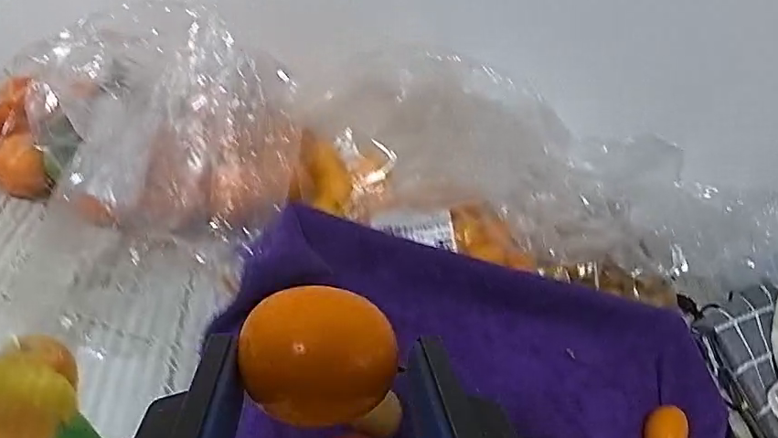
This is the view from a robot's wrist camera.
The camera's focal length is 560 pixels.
Do you think the smooth orange fruit at (315, 350) or the purple towel is closer to the camera? Reply in plain English.
It's the smooth orange fruit.
